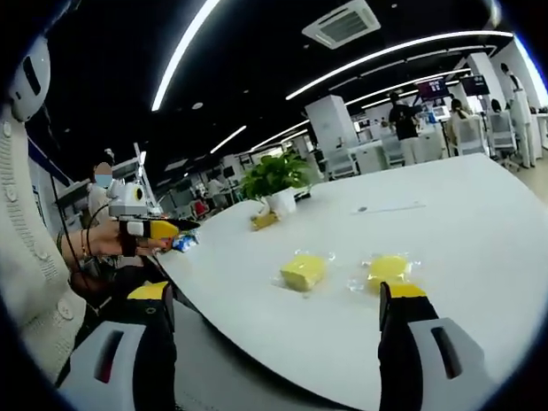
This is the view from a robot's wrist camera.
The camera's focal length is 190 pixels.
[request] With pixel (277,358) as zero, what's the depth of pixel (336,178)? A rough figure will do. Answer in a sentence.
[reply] Depth difference is 3.3 m.
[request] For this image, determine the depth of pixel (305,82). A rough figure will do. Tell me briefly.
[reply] Approximately 3.7 m.
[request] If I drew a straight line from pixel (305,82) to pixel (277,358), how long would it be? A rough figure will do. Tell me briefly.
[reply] Straight line: 4.8 m.
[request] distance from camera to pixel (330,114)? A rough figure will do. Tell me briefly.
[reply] 5.4 m, roughly.
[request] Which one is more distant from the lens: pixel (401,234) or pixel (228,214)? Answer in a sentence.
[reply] Pixel (228,214) is the more distant one.
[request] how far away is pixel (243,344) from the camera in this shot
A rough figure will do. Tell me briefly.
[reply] Approximately 0.3 m.
